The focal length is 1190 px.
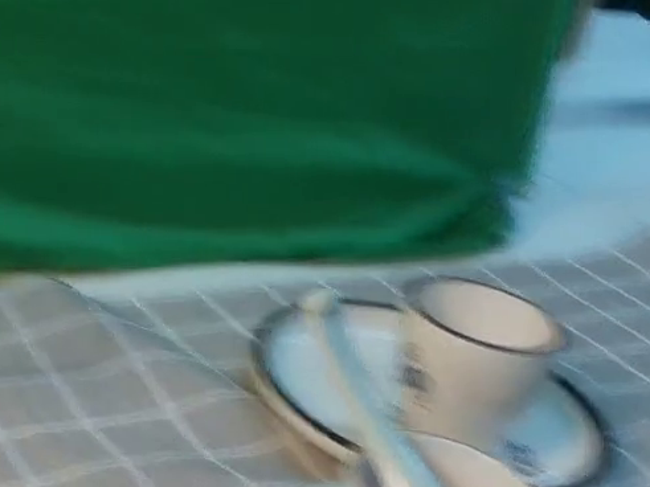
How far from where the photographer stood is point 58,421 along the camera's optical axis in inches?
22.38

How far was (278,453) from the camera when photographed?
0.59m

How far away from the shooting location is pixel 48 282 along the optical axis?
0.67 m

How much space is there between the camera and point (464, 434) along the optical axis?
61.0 cm

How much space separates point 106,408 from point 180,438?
1.62 inches

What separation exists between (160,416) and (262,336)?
0.09m

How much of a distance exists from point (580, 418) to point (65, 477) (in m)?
0.30

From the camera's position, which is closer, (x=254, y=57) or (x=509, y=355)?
(x=509, y=355)

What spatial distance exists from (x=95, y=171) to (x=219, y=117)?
3.58 inches

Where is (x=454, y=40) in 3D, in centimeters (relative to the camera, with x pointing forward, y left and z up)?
(84.5, -8.6, 13.8)

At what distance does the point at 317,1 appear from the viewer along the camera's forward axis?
0.76 meters

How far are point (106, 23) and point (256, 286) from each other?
7.63 inches

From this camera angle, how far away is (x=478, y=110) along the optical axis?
89.1cm

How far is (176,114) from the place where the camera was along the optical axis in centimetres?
73.2

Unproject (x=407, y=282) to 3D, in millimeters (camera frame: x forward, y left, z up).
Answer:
(837, -55, -27)

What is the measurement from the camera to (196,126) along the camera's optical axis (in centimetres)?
74.3

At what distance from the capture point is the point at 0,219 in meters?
0.67

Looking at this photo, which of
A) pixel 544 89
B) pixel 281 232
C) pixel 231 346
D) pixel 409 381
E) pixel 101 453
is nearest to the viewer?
pixel 101 453

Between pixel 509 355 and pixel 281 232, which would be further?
pixel 281 232

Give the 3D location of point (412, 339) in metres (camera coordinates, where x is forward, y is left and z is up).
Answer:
(0.605, -0.043, -0.048)

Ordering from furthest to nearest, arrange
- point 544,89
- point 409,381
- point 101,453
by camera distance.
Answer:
point 544,89 > point 409,381 > point 101,453

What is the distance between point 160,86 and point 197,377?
0.19 m
